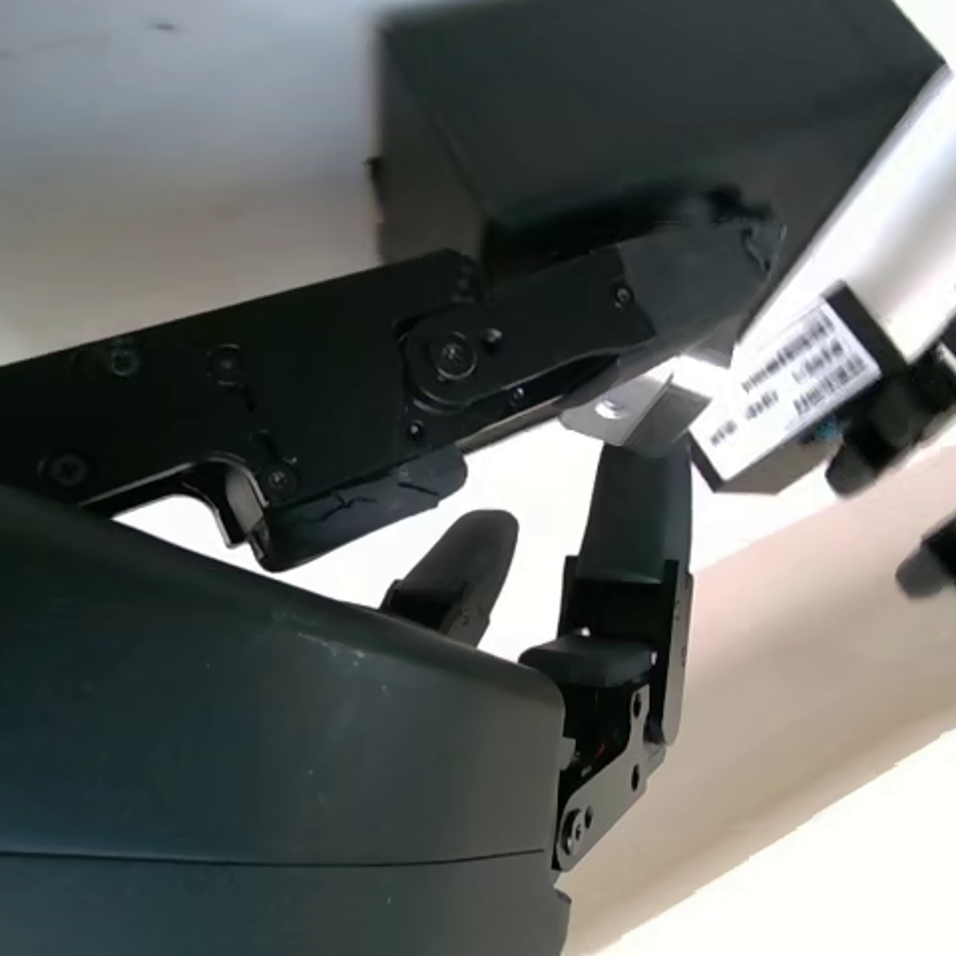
the white barcode label distance from lens:
31.8 cm
object width the white barcode label:
3.9 cm
